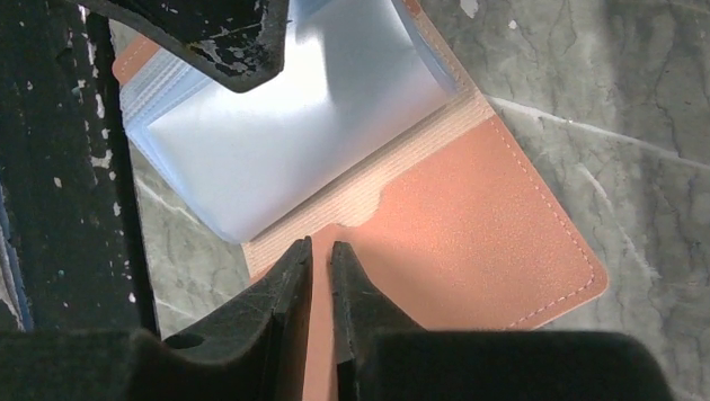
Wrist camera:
- Figure out whether the point at (294, 327) or the point at (602, 303) is nearer the camera. Tell me briefly.
- That would be the point at (294, 327).
- Does the camera see the point at (314, 100) from a shorter distance than the point at (71, 41)? Reply YES or NO.
- YES
- From the camera, how far is the point at (520, 170) (m)? Tell me briefly.
- About 0.140 meters from the camera.
- Can you measure the point at (71, 41) to the point at (602, 303) (m)? Tell me briefly.
- approx 0.221 meters
- The point at (282, 370) — depth (m)? Tell me briefly.
- That's 0.078 meters.
- Let me know the depth of the point at (444, 244). [m] Tell me briefly.
- The depth is 0.146 meters.
